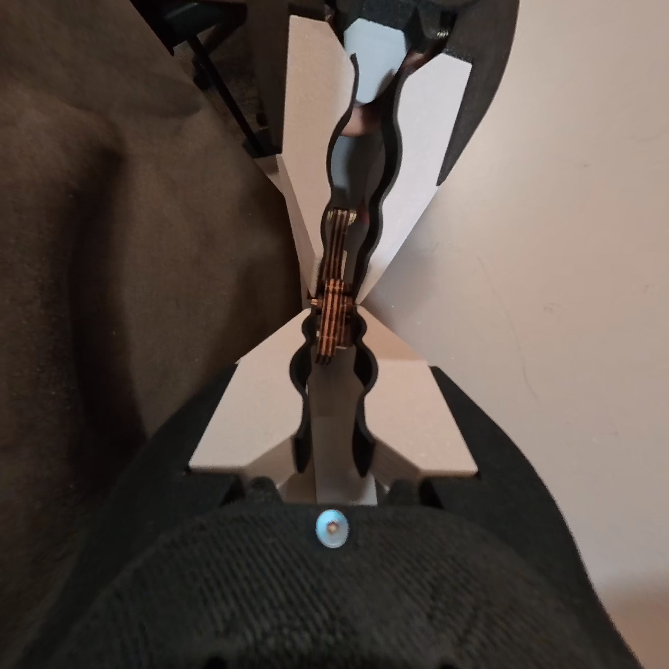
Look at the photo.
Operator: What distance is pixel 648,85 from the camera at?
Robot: 0.163 m
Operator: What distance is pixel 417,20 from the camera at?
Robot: 0.098 m
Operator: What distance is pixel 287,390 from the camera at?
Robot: 0.084 m
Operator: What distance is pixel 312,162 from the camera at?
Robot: 0.113 m
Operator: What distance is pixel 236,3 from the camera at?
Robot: 0.204 m
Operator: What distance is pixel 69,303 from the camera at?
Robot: 0.121 m
